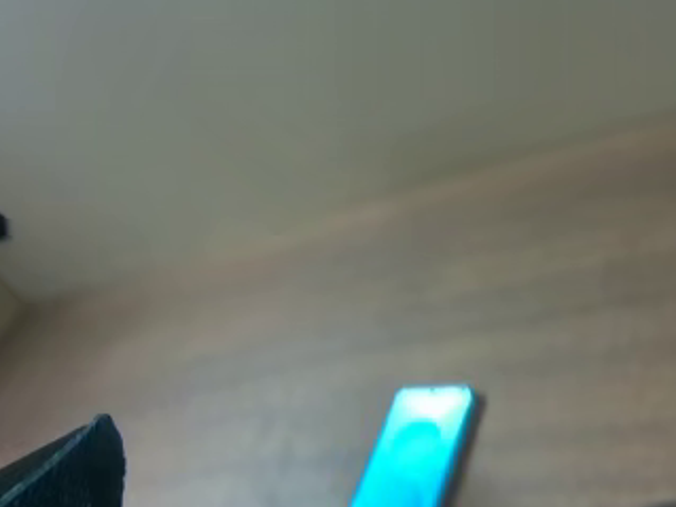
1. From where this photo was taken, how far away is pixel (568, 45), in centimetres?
59
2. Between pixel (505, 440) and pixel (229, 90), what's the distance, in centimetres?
48
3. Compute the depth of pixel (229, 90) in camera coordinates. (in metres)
0.75
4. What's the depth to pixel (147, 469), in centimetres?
64
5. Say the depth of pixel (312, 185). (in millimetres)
802
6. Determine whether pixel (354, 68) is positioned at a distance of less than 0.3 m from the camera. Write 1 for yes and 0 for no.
0
